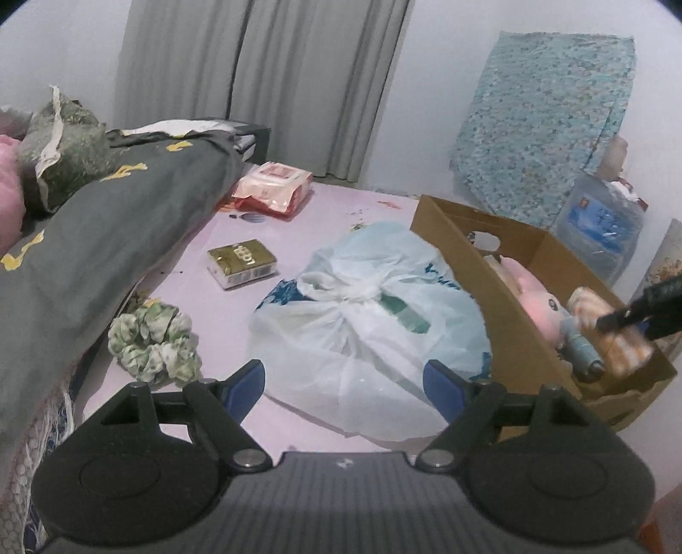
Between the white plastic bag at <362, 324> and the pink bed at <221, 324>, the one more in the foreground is the white plastic bag.
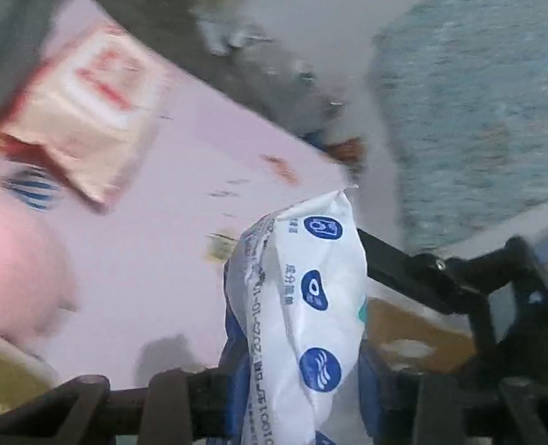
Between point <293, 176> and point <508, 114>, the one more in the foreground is point <293, 176>.
